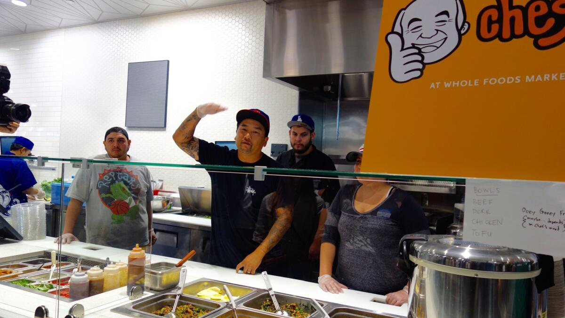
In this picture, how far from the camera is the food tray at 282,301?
1.79 m

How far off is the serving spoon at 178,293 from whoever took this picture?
1.86 m

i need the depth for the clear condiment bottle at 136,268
1.93 m

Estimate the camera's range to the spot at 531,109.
1.06 m

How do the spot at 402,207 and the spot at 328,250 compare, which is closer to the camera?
the spot at 402,207

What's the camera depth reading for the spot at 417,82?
1.15 m

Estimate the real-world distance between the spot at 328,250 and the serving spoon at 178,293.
0.58 m

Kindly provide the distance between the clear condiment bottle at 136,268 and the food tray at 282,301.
0.58 m

